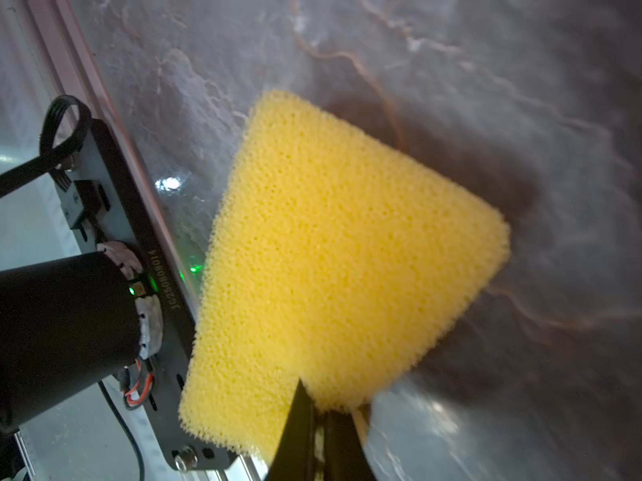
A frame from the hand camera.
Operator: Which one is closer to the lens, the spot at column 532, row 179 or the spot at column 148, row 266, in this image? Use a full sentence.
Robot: Measured from the camera, the closer of the spot at column 532, row 179 and the spot at column 148, row 266 is the spot at column 532, row 179.
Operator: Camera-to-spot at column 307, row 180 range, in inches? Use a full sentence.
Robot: From the lens, the spot at column 307, row 180 is about 2.9 inches away.
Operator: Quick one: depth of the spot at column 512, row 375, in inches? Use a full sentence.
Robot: Seen from the camera, the spot at column 512, row 375 lies at a depth of 3.1 inches.
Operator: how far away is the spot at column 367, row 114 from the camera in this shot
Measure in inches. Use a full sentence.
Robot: In camera coordinates, the spot at column 367, row 114 has a depth of 3.3 inches.
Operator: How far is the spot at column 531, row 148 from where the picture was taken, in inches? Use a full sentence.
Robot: The distance from the camera to the spot at column 531, row 148 is 2.6 inches.
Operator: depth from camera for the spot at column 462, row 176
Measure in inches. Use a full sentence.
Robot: From where the picture was taken, the spot at column 462, row 176 is about 2.9 inches away.
